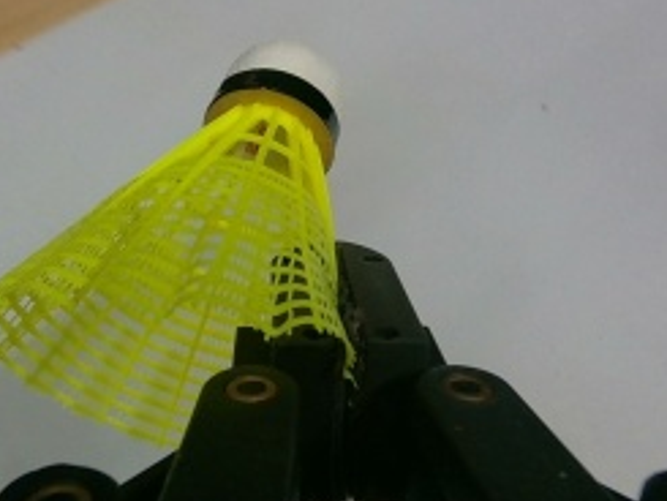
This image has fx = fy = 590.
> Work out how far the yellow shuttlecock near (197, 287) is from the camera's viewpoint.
Approximately 9.8 centimetres.
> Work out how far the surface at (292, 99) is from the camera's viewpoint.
Approximately 9.8 centimetres.
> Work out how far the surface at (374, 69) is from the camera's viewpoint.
Approximately 30.5 centimetres.
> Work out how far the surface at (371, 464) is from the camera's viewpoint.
Approximately 8.1 centimetres.
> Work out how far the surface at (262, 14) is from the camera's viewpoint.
Approximately 31.5 centimetres.
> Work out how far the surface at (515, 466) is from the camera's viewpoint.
Approximately 6.2 centimetres.
